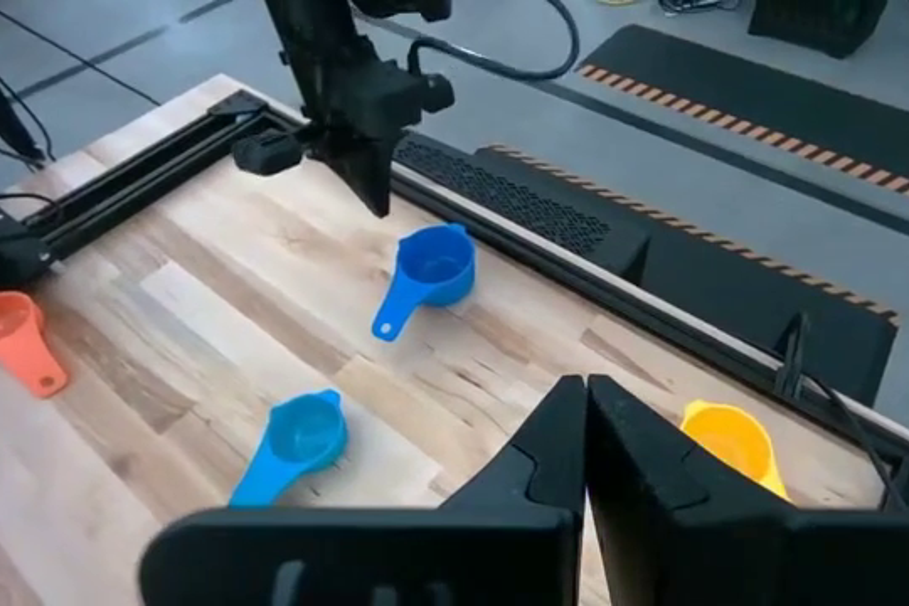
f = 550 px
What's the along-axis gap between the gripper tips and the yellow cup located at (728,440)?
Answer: Looks like 29.4 cm.
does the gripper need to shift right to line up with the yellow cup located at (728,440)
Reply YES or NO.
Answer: YES
